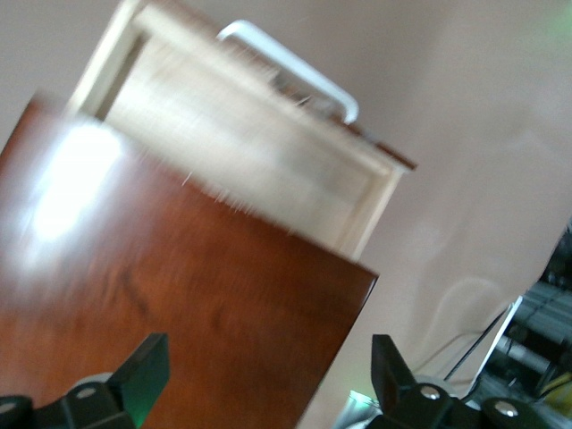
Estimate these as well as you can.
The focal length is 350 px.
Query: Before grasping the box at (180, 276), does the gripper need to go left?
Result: yep
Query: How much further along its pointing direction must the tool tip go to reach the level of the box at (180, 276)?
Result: For the fingertips to be even with the box at (180, 276), the arm must advance 142 millimeters.
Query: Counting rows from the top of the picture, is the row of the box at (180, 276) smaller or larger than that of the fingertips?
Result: The row number is smaller for the box at (180, 276).
